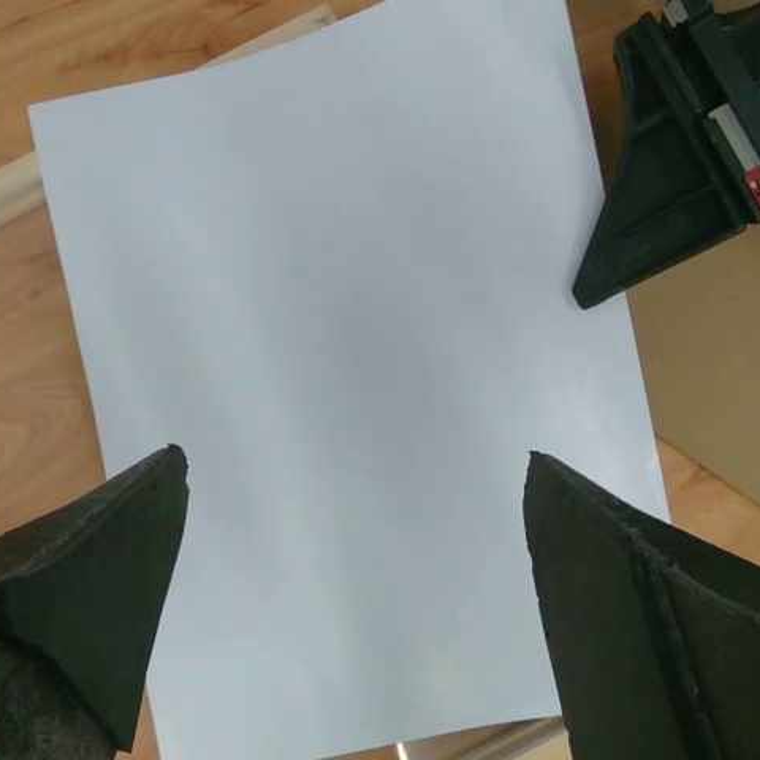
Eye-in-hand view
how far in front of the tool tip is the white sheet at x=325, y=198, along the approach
227 mm
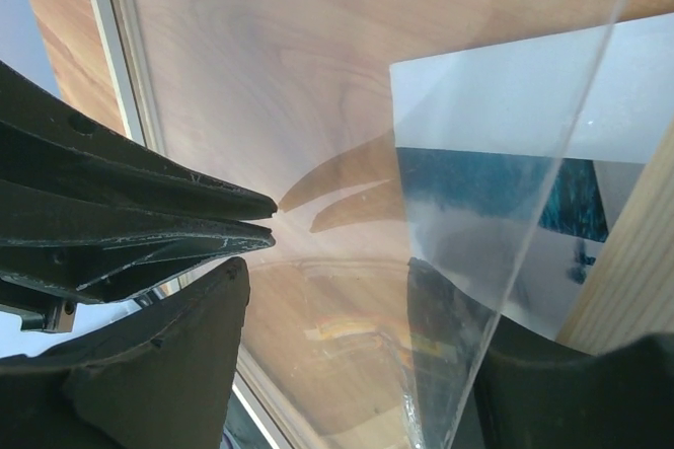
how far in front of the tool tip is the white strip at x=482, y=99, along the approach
17 mm
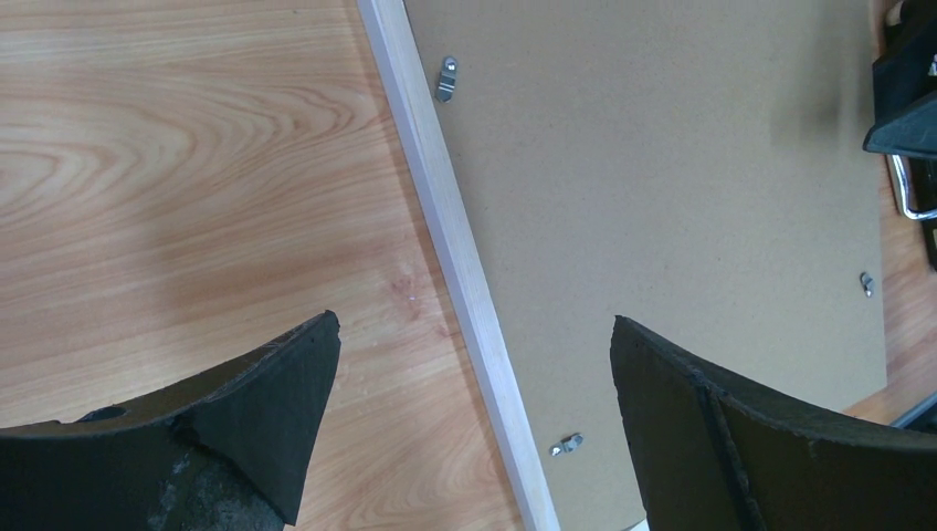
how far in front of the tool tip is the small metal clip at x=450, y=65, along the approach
160 mm
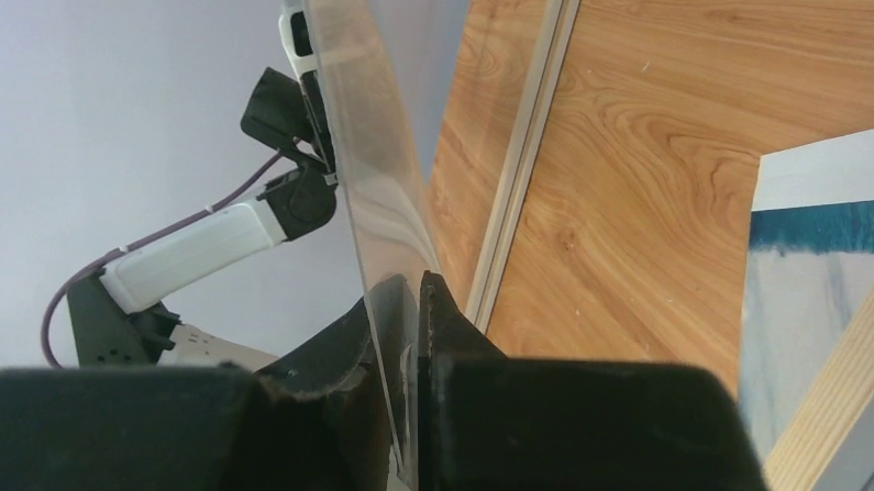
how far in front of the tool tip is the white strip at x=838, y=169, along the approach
50 mm
